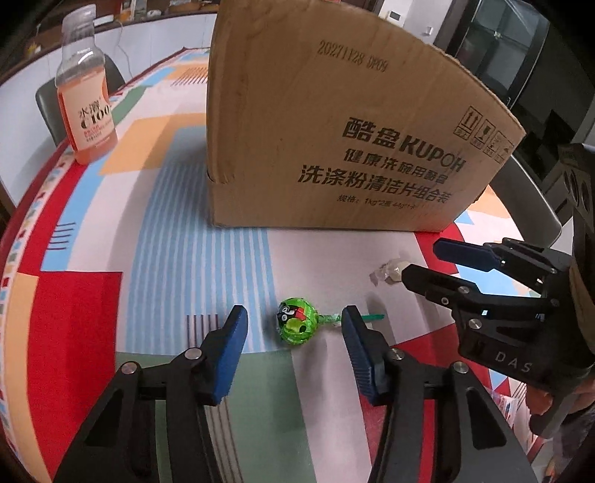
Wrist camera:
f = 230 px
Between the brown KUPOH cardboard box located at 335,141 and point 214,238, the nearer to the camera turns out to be the brown KUPOH cardboard box located at 335,141.
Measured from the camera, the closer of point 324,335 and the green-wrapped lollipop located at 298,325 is the green-wrapped lollipop located at 298,325.
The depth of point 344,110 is 9.1 centimeters.
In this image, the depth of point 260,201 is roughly 13.9 centimeters.
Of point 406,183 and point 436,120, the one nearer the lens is point 436,120.
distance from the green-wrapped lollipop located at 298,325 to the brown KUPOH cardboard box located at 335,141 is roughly 9.7 centimeters
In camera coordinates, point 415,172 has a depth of 13.2 centimeters.
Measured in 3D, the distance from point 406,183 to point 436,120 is 5.3 centimeters.
